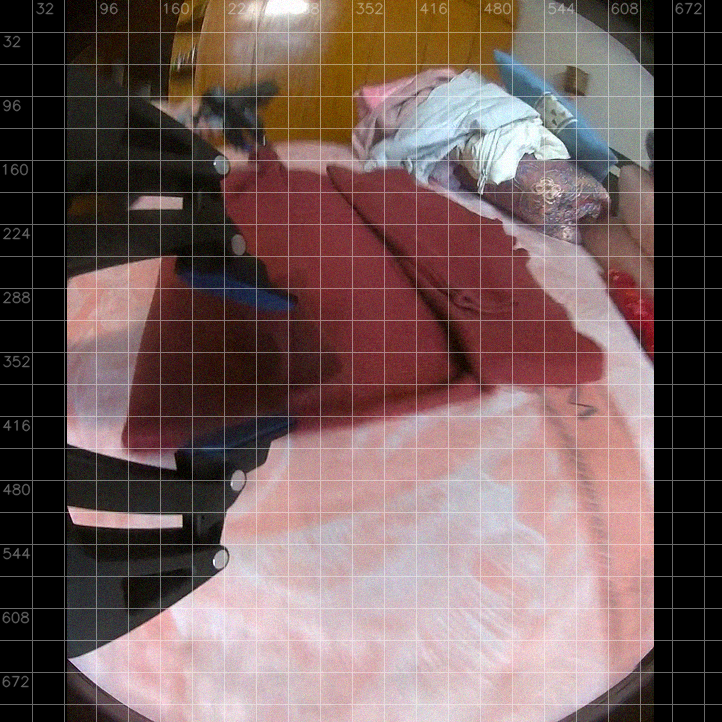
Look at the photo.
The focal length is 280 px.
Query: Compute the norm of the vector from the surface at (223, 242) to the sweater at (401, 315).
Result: Around 15.3 cm.
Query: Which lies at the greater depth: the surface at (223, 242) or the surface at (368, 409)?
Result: The surface at (368, 409).
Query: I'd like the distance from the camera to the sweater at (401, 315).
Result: Around 20.4 cm.
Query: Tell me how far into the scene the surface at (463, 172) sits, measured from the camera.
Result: Around 50.1 cm.
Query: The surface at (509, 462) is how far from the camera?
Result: Around 14.9 cm.
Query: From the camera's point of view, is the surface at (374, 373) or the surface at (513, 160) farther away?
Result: The surface at (513, 160).
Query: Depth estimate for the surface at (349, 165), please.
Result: Around 54.5 cm.
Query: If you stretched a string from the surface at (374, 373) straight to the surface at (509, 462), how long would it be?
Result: Around 10.5 cm.
